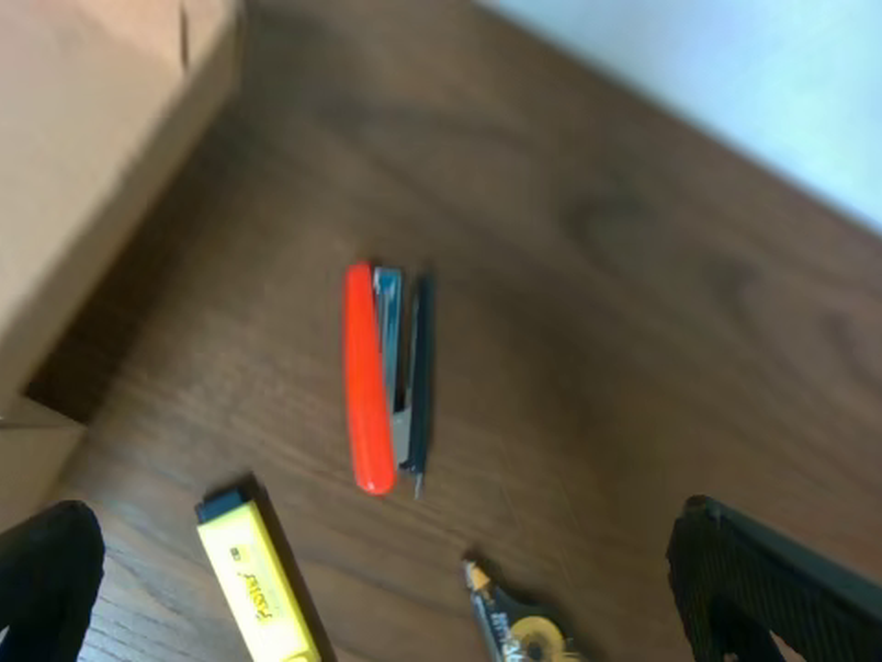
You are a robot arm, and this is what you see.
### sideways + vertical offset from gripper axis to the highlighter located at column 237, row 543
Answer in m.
The sideways and vertical offset from the gripper's axis to the highlighter located at column 237, row 543 is 0.059 m left and 0.114 m down.

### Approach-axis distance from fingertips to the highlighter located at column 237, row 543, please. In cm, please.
Roughly 11.7 cm.

